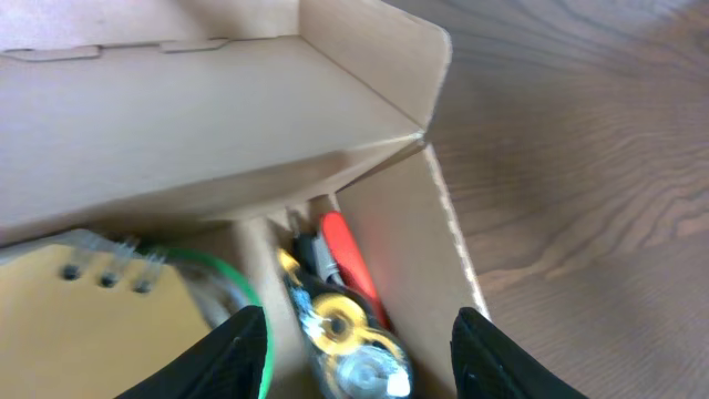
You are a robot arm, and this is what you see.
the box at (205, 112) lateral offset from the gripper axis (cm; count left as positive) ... 6
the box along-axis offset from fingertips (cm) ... 7
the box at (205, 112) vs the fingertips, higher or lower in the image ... higher
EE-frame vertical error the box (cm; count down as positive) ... -4
